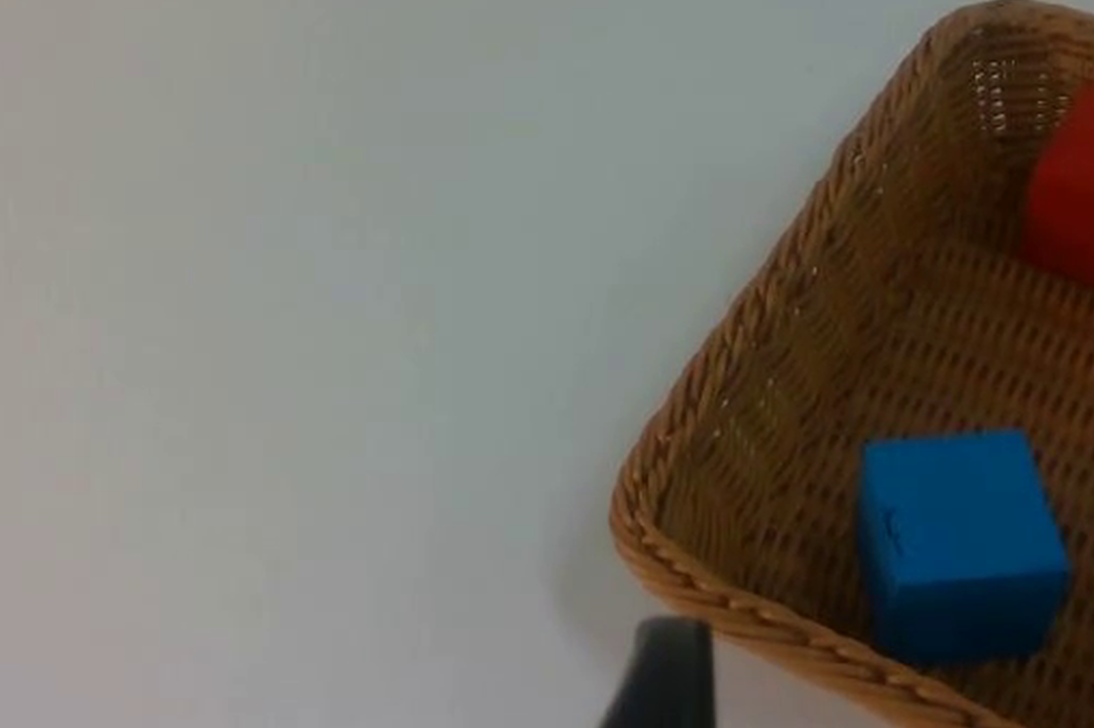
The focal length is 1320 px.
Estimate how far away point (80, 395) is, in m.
0.516
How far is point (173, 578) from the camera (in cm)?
46.0
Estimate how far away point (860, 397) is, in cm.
47.9
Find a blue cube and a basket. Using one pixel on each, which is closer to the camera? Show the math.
Blue cube: pixel (965, 556), depth ≈ 37.5 cm
Basket: pixel (892, 319), depth ≈ 50.0 cm
Depths: 37.5 < 50.0
Closer to the camera: blue cube
